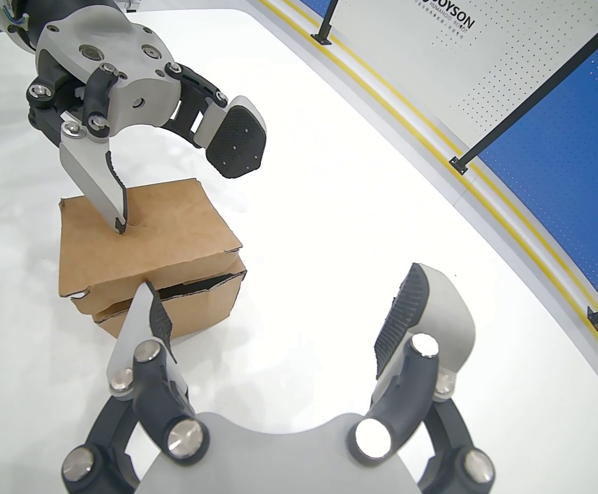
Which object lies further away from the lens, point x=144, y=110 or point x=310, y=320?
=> The more distant is point x=310, y=320.
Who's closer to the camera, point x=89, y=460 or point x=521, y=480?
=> Closer: point x=89, y=460
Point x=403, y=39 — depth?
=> Roughly 1.77 meters.
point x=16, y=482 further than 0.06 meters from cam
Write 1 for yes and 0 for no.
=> 1
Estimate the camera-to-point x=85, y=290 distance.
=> 0.11 meters.
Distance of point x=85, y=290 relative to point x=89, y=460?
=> Straight line: 0.07 meters.
